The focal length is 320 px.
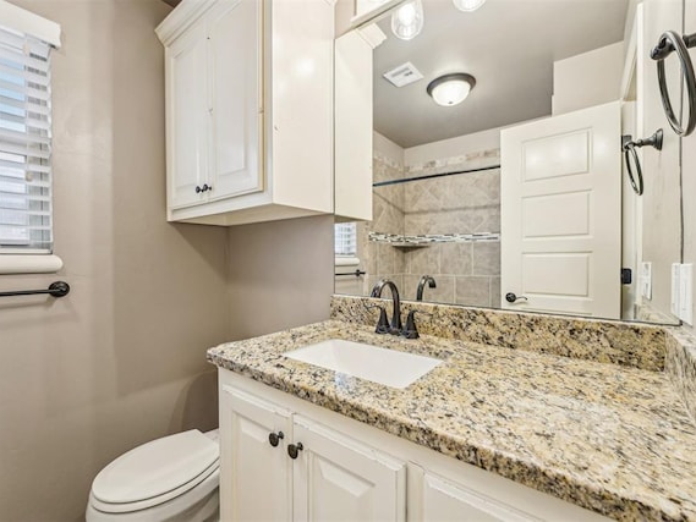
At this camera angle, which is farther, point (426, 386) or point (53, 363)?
point (53, 363)

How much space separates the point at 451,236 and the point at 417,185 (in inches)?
10.1

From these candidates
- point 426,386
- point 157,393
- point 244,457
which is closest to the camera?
point 426,386

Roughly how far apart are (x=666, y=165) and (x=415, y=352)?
774 millimetres

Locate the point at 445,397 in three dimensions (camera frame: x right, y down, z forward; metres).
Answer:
(0.19, 0.27, 0.62)

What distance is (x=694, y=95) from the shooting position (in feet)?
1.76

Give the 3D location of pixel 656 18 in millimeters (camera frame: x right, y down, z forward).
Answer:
(788, -618, 807)

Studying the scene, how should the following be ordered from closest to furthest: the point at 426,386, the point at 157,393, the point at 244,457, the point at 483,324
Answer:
the point at 426,386 → the point at 244,457 → the point at 483,324 → the point at 157,393

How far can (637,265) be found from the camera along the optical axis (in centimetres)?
88

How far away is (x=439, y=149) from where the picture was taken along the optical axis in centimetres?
122

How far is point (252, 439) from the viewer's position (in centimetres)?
84

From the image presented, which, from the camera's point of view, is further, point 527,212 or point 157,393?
point 157,393

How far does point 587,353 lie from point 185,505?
1337mm

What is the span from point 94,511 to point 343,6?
6.71ft

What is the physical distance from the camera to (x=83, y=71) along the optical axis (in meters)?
1.31

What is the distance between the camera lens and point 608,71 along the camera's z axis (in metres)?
0.94

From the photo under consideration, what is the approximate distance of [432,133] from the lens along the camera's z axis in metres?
1.24

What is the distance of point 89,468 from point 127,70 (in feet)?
5.68

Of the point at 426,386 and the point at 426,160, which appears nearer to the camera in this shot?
the point at 426,386

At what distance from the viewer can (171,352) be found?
1.60 meters

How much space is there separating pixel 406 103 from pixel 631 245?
94cm

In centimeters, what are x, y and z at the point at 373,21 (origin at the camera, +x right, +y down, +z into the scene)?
(10, -96, 128)

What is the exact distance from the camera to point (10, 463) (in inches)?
45.2
